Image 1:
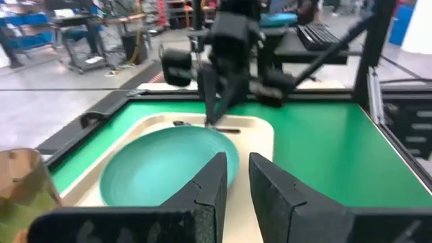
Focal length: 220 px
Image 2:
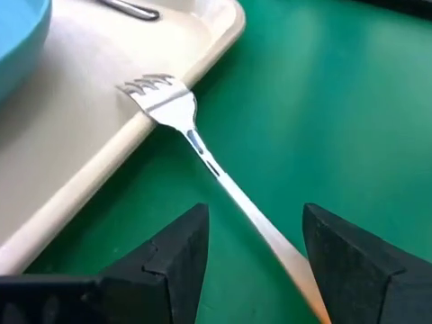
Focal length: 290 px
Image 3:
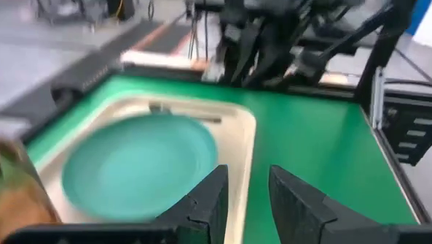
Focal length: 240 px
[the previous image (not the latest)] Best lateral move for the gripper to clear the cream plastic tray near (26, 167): right.
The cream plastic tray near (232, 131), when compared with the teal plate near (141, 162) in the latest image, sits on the right.
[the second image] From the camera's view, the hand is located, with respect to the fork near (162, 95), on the right.
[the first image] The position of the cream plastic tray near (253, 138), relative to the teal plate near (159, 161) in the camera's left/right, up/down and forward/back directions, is 21.5 cm to the right, 4.5 cm up and 6.3 cm forward.
